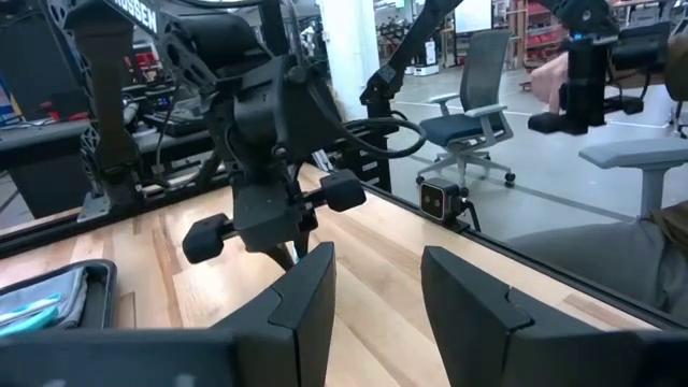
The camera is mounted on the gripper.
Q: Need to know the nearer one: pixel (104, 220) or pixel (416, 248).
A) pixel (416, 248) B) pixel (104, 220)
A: A
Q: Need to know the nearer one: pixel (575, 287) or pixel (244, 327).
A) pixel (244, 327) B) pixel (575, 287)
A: A
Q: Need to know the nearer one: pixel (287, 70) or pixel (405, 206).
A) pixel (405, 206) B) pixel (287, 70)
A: B
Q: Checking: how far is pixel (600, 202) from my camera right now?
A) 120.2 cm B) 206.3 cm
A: B
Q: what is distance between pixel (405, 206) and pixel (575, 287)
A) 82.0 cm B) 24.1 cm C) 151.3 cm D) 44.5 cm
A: B
